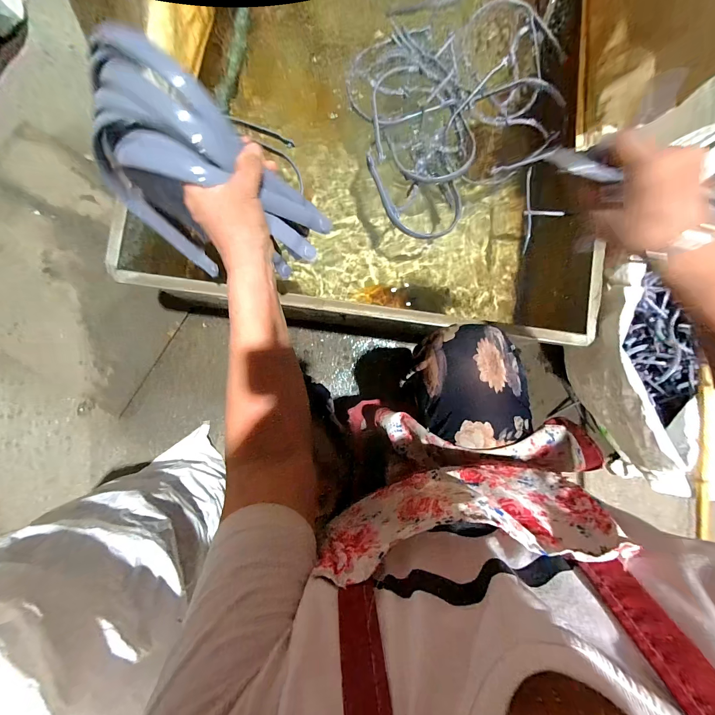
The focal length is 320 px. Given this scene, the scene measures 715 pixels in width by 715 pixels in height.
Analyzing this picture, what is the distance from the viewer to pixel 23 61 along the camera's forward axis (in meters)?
0.802

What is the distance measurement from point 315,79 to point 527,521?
0.816m

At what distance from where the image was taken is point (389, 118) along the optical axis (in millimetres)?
647

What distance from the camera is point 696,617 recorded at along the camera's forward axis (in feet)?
0.478

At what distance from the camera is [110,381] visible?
2.532 feet

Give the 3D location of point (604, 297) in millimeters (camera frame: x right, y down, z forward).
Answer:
(428, -104, 549)

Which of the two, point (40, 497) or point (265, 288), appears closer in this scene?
point (265, 288)

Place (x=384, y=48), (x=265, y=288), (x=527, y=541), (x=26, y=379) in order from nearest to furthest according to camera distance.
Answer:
(x=527, y=541) → (x=265, y=288) → (x=384, y=48) → (x=26, y=379)

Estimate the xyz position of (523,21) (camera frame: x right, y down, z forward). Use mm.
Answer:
(341, -690, 649)

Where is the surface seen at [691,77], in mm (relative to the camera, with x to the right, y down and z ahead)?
(495, -416, 469)

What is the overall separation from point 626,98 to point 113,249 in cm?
91.0

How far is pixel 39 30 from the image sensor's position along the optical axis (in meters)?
0.800

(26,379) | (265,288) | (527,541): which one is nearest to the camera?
(527,541)

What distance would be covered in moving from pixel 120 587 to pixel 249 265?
0.435m

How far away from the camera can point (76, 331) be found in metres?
0.763

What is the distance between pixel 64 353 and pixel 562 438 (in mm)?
1017

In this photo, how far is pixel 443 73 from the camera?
64.5 centimetres

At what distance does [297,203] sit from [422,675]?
39.2cm

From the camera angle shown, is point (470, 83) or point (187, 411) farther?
point (187, 411)

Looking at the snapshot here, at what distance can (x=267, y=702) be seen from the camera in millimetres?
141

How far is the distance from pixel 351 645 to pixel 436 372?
25.7 cm

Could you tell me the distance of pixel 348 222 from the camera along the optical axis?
73.3cm

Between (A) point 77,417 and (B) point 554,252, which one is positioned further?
(A) point 77,417
